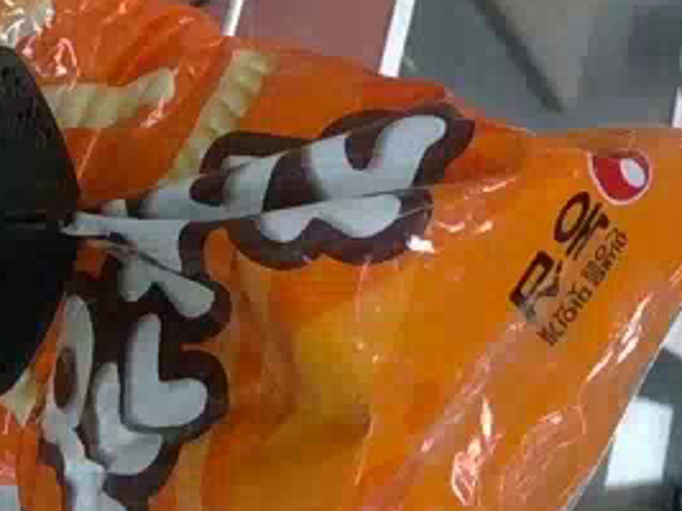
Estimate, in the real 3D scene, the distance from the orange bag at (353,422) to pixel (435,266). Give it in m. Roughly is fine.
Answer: 0.03 m
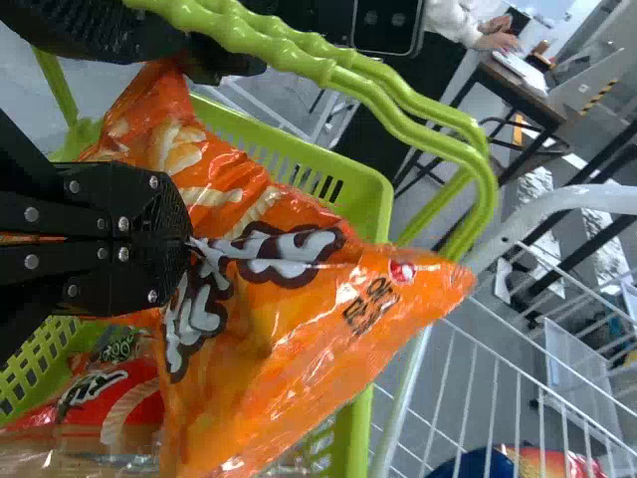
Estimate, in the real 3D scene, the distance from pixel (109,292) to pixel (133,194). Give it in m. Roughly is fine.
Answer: 0.03 m
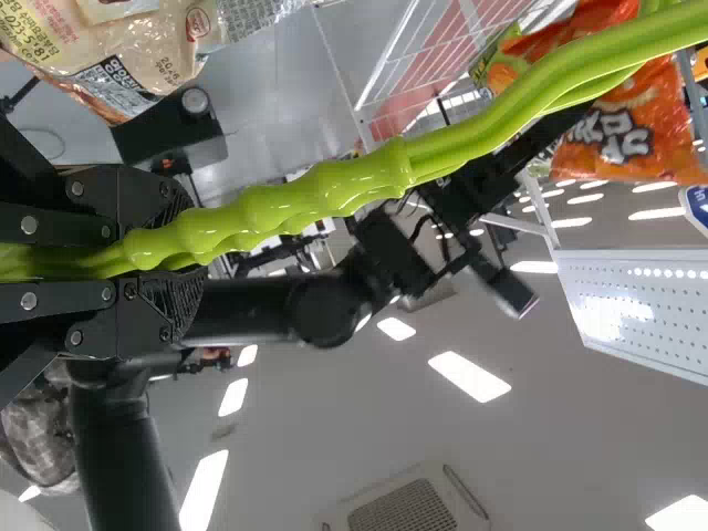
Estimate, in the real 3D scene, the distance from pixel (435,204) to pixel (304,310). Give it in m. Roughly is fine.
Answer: 0.16 m
